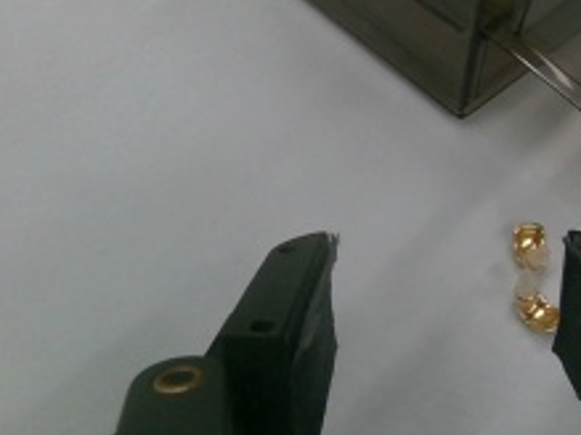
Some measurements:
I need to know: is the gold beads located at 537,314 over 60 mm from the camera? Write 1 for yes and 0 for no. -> 1
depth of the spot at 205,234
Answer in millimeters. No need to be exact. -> That's 176 mm.
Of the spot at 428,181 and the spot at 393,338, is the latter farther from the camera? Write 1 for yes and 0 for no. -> 0
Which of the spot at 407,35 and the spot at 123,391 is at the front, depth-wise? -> the spot at 123,391
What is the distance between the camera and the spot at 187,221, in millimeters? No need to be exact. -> Maybe 179 mm.
